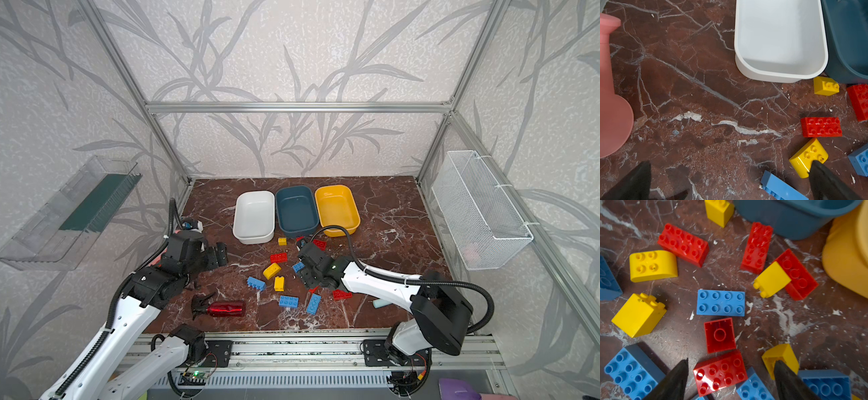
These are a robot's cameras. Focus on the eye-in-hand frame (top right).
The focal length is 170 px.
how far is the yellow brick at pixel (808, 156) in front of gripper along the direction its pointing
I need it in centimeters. Around 12.9 cm to go.
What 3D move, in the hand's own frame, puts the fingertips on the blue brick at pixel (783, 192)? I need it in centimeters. 8.1 cm right, 16.4 cm down and 8.5 cm forward in the hand's frame.
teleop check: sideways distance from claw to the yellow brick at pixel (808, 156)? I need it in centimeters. Probably 13.3 cm right.
